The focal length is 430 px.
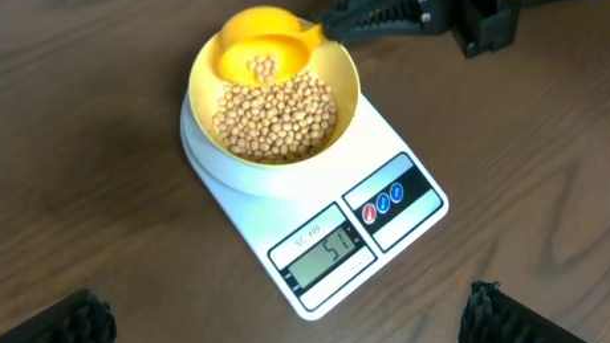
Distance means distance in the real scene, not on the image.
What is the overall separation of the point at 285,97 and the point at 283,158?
0.05 metres

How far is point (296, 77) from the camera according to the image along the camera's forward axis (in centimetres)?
34.4

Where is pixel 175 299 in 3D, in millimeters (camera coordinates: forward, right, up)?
(327, -99, -98)

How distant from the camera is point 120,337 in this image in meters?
0.32

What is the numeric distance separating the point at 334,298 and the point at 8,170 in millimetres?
286

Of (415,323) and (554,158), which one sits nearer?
(415,323)

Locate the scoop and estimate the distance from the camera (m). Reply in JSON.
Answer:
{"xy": [261, 50], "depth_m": 0.287}

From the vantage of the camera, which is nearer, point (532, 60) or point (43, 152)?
point (43, 152)

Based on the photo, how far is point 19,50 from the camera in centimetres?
38.3

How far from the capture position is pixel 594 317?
35.2 centimetres

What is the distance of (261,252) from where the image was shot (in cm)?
32.3

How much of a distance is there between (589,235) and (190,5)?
1.373 ft

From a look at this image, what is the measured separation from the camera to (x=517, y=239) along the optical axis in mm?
367

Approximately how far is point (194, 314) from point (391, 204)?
17.6 cm

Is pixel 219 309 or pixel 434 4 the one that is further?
pixel 219 309

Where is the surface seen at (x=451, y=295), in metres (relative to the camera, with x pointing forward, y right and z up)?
(0.347, 0.116, -0.099)

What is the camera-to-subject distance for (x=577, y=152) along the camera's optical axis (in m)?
0.40

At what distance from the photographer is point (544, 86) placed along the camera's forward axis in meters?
0.42
